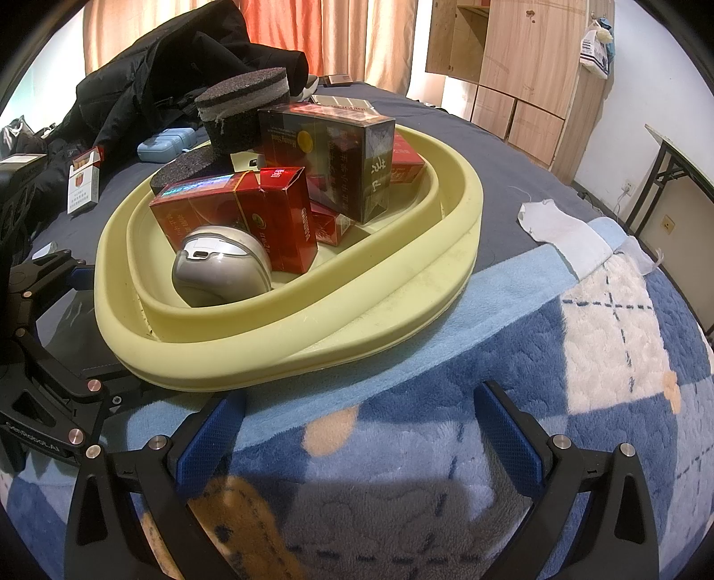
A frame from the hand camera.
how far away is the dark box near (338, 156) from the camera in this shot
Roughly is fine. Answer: 0.12 m
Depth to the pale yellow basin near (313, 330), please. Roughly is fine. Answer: 0.09 m
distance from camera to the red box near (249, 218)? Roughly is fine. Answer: 0.11 m
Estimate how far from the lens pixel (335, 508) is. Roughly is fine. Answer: 0.09 m
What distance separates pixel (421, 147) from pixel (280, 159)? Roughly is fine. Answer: 0.10 m
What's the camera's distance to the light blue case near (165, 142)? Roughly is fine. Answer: 0.23 m
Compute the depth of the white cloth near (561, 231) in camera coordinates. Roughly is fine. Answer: 0.17 m
